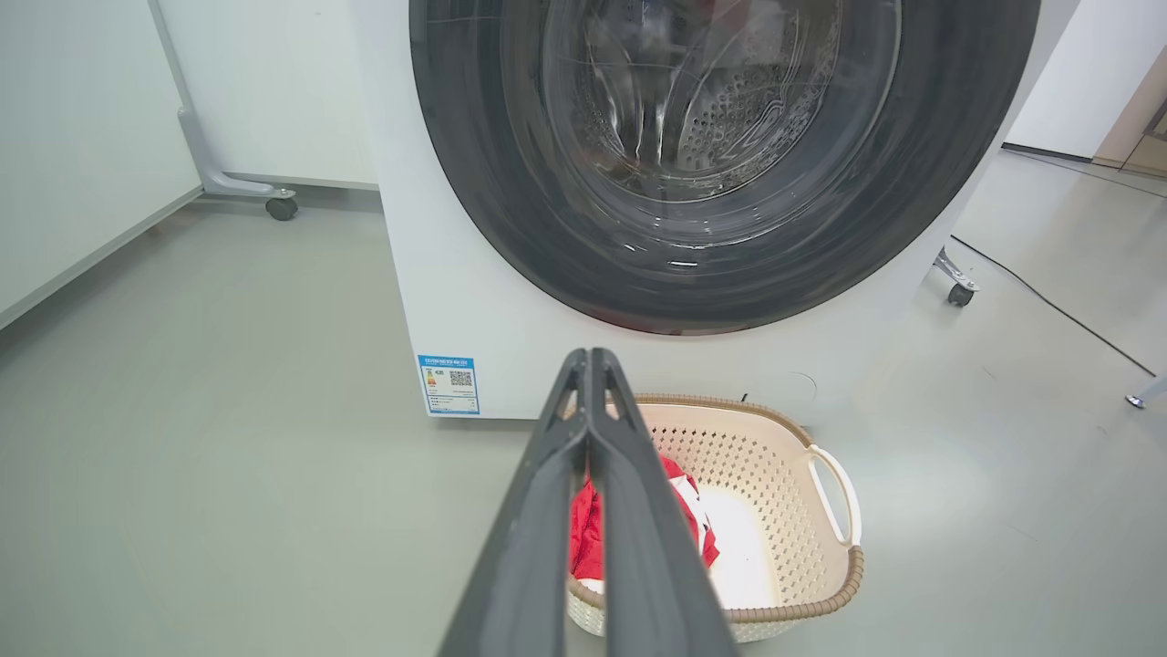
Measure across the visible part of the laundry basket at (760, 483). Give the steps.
True span ≈ 23.1 cm
Edge pixels: (726, 400), (815, 616)
Span in pixels = √((815 − 726)² + (616 − 400)²) = 234 px
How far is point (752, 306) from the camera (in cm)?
47.4
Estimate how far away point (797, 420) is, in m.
0.65
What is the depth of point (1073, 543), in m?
0.58
